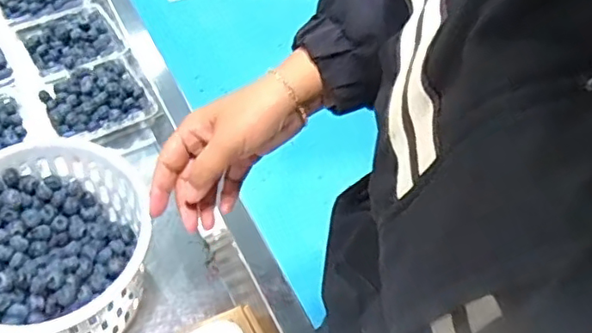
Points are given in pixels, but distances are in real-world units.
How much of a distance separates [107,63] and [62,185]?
9.02 inches

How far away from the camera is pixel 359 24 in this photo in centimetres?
40.3

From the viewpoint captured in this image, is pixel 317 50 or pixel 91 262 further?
pixel 91 262

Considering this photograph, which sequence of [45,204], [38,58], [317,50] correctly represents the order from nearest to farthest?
[317,50] < [45,204] < [38,58]

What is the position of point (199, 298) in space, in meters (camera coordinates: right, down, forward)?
(-0.093, 0.125, 0.546)

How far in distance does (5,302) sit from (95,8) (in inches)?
18.96

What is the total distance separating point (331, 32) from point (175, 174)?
0.159 meters

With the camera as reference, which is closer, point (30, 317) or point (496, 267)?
point (496, 267)

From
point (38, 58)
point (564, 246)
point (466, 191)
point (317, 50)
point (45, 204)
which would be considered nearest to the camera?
point (564, 246)

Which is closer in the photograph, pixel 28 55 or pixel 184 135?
pixel 184 135

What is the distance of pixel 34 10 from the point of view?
0.751 metres

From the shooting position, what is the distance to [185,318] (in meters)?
0.533

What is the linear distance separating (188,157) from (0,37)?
0.429m

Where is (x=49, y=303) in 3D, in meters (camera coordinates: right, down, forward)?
(-0.208, 0.116, 0.470)

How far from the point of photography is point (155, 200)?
432mm

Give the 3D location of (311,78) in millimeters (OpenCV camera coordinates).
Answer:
(10, -62, 414)

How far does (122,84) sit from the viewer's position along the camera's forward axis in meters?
0.670

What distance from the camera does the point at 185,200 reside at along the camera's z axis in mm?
440

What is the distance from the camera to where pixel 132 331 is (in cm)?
51.2

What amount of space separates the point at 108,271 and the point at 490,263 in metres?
0.415

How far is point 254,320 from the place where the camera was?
0.490 meters

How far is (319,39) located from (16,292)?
1.010ft

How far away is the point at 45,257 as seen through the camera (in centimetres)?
48.1
